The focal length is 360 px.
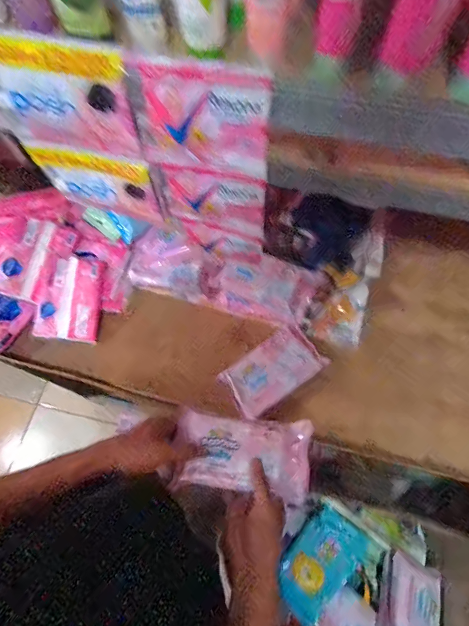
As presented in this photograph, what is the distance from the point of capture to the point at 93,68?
261mm

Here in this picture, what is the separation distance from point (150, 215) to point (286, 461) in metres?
0.36

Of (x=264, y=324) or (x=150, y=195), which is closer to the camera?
(x=150, y=195)

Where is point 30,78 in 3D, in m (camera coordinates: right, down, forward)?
(-0.158, -0.182, 0.276)

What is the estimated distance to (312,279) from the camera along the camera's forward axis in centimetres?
64.8

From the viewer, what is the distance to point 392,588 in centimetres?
61.1

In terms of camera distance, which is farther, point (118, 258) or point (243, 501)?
point (118, 258)

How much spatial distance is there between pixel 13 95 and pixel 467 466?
0.78 meters

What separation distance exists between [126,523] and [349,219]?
2.059 ft

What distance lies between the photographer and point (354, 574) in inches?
25.09

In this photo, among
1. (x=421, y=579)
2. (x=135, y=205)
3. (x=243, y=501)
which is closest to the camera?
(x=135, y=205)

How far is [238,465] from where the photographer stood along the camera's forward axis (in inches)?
18.67

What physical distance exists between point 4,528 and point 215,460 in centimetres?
24.5

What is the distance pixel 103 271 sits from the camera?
69.2cm

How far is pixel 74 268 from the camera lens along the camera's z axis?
659mm

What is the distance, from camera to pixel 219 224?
387 millimetres

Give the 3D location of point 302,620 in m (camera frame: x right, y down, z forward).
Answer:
(0.117, 0.531, 0.615)

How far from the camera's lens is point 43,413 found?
4.542 ft

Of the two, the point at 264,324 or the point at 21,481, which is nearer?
the point at 21,481

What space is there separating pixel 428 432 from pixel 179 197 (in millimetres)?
605

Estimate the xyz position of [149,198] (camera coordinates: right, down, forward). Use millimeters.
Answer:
(-91, -122, 380)

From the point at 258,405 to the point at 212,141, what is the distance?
42.8cm

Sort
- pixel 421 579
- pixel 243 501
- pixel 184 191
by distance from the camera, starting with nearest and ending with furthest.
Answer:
pixel 184 191
pixel 243 501
pixel 421 579
